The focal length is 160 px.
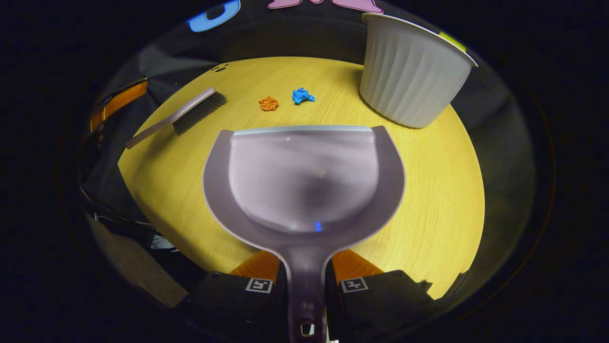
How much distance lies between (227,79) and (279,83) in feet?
0.79

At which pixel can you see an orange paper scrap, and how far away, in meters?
[268, 103], 0.255 meters

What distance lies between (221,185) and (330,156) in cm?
13.3

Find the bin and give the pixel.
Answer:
[411, 71]

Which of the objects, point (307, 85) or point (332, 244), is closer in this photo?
point (332, 244)

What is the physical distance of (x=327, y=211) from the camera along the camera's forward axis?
161mm

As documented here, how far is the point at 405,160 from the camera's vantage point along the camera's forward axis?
0.20 m

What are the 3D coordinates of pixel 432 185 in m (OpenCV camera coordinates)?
(0.205, 0.018, 0.182)

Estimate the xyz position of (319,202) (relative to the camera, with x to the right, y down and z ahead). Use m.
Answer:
(0.015, 0.034, 0.165)

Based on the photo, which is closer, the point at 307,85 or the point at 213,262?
the point at 213,262

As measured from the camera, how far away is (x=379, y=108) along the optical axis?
238 mm

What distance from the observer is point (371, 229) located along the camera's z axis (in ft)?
0.38

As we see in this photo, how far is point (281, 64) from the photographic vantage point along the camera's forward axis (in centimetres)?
39.9

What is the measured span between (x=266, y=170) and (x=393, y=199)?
142mm

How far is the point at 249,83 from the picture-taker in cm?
33.4

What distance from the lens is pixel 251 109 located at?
270 mm

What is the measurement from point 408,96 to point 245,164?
268 mm

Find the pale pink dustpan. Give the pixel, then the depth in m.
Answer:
(304, 176), 0.175 m

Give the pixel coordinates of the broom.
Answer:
[176, 116]

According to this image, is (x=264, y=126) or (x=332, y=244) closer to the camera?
(x=332, y=244)

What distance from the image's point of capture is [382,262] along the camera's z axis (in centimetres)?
14.3
